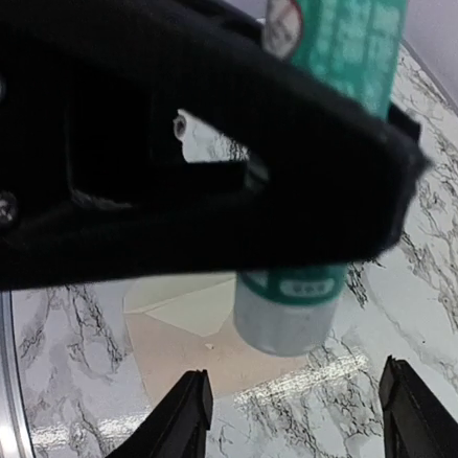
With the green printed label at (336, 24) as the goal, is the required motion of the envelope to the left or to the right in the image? right
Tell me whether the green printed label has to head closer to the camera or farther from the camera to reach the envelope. farther
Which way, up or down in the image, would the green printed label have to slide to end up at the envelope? down
